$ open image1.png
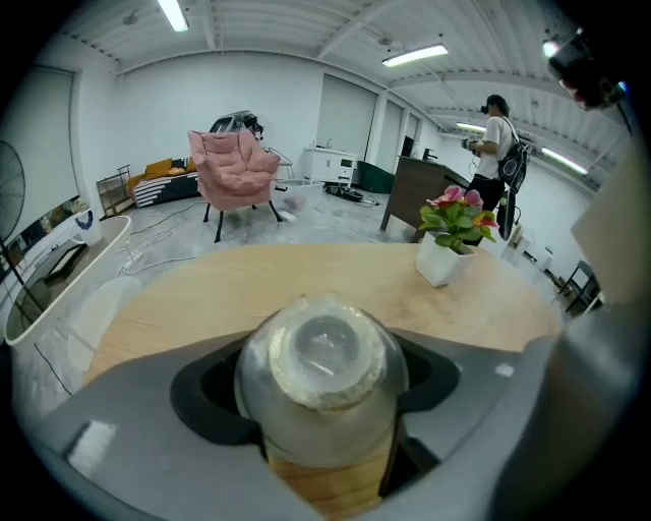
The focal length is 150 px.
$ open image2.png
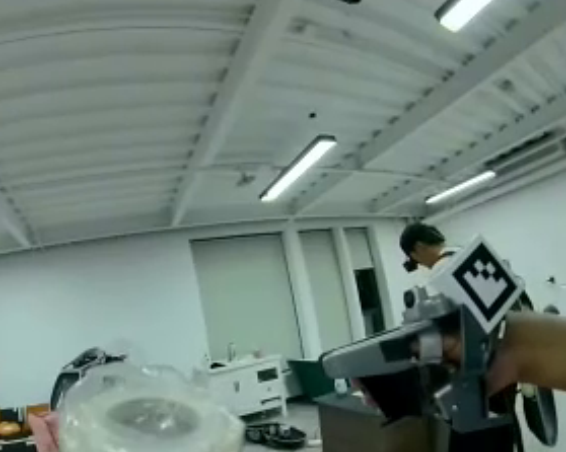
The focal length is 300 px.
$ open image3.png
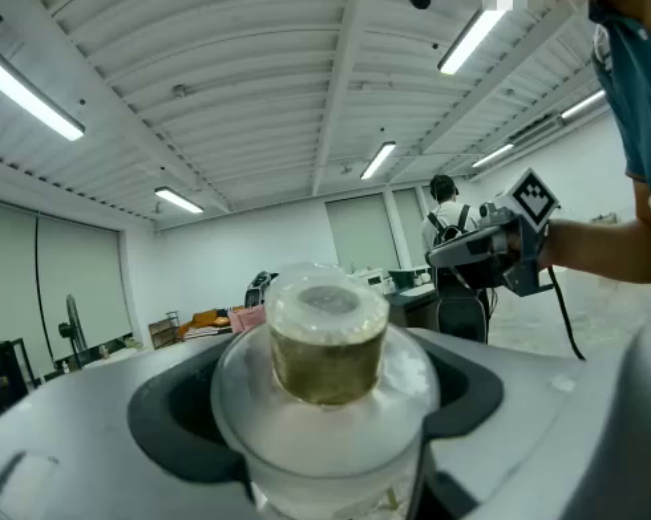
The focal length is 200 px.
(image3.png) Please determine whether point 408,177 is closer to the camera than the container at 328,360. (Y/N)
N
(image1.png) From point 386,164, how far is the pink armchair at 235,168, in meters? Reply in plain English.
That's roughly 4.47 m.
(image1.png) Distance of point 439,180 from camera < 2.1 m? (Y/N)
Y
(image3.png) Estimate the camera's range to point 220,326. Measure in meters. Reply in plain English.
The camera is 3.76 m from point 220,326.
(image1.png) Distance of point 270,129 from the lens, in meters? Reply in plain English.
Roughly 2.39 m.
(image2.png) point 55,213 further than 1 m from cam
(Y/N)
Y
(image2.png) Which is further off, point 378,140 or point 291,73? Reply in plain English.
Looks like point 378,140.
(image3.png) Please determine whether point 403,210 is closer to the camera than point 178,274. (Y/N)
N
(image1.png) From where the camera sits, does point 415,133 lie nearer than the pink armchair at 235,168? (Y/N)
N
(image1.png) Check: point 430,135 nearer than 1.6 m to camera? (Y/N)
N
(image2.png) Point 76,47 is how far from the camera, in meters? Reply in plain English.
Point 76,47 sits about 1.46 m away.
